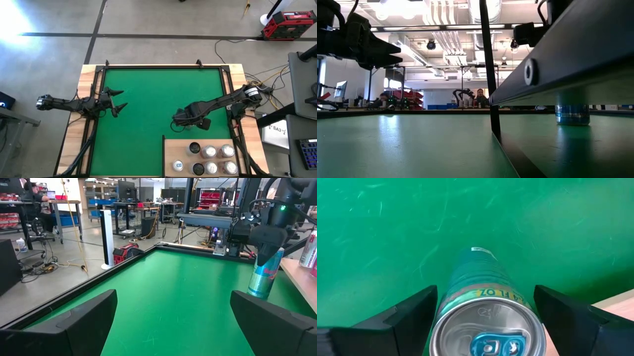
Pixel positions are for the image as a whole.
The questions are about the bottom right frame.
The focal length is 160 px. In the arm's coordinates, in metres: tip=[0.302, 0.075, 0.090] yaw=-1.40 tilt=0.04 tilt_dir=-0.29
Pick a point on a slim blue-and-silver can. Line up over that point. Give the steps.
Slim blue-and-silver can: pixel (485, 284)
Going straight down, the gripper lands at: (490, 294)
Offset right in the picture: about -0.006 m
Offset up in the picture: about 0.015 m
Picture right, in the arm's axes = (cos(yaw), sin(yaw)) = (cos(-1.40), sin(-1.40)) = (0.170, -0.985)
Picture up, in the arm's axes = (-sin(yaw), cos(yaw)) = (0.985, 0.170)
Move = offset right * picture right + offset up * picture up = -0.006 * (0.170, -0.985) + 0.015 * (0.985, 0.170) = (0.014, 0.008) m
Target = tip + move = (0.302, 0.075) + (0.014, 0.008) = (0.316, 0.083) m
Distance to move = sqrt(0.014^2 + 0.008^2) = 0.016 m
Lined up before the move (within 0.02 m)? 0.016 < 0.02, so yes
